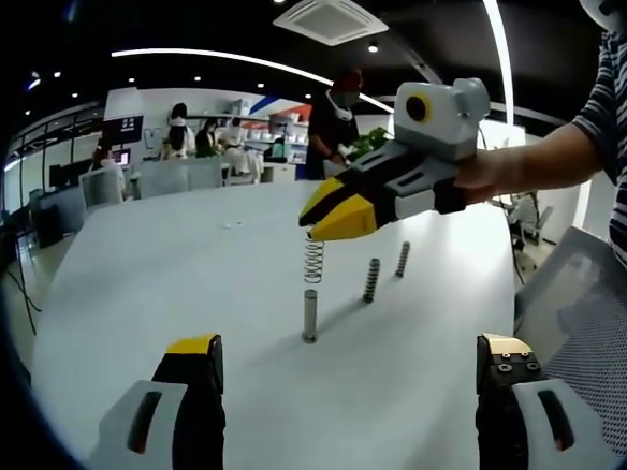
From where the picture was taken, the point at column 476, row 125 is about 14 cm away.
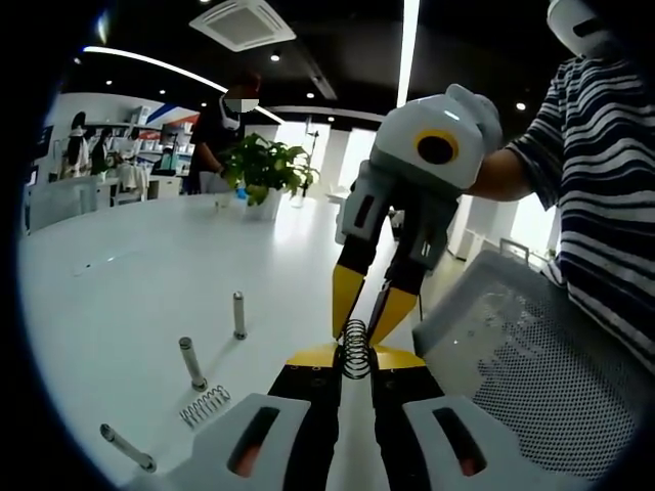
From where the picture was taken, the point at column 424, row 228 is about 15 cm away.
